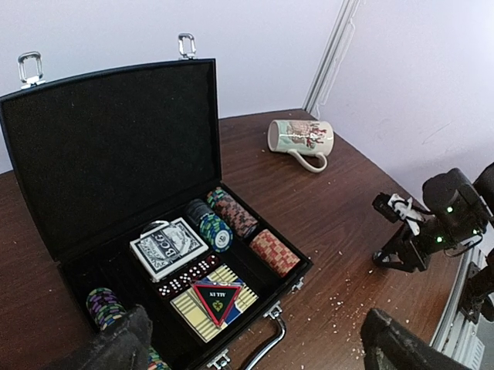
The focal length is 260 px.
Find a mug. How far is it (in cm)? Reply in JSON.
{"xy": [297, 139], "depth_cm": 57.3}
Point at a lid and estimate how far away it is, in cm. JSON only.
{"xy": [105, 144], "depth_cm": 27.9}
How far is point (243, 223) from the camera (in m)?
0.377
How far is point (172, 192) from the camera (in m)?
0.386
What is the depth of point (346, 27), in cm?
69.7
